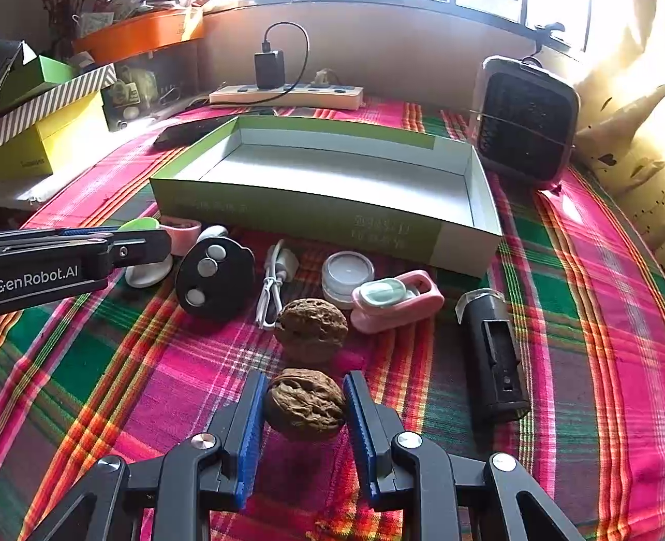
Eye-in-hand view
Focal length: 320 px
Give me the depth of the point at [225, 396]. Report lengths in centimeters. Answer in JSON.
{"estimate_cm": 12.9}

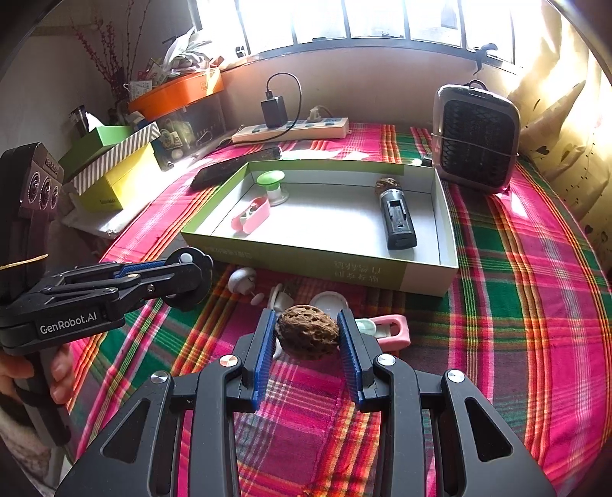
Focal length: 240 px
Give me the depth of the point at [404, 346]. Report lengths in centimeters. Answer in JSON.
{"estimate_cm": 12.9}

